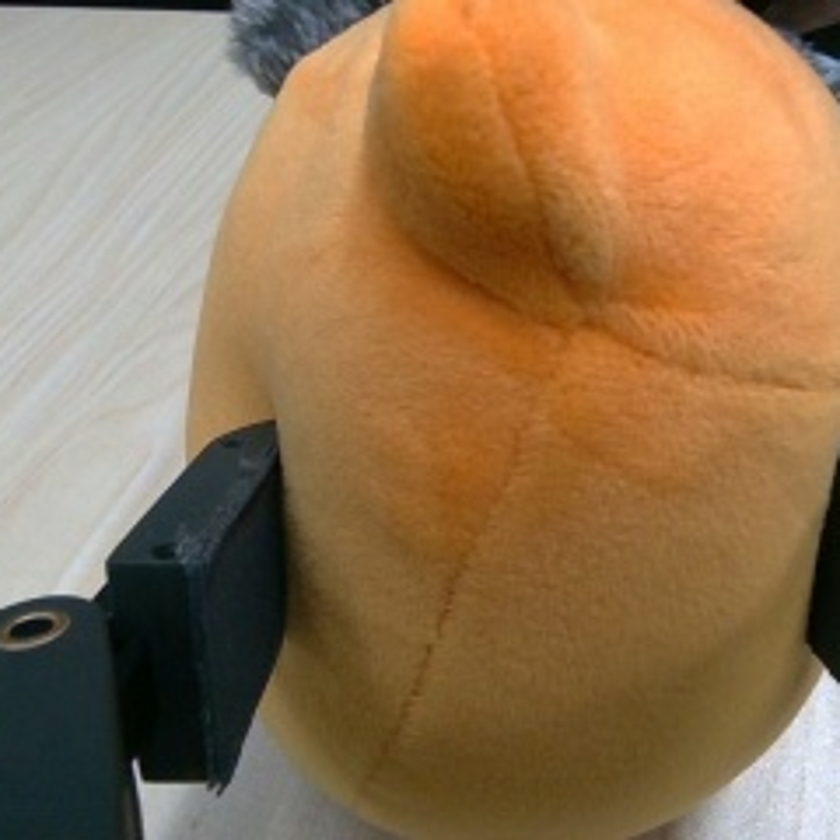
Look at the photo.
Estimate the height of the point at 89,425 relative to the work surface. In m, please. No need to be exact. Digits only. 0.00
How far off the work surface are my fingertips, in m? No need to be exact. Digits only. 0.07
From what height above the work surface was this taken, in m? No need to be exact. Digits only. 0.16
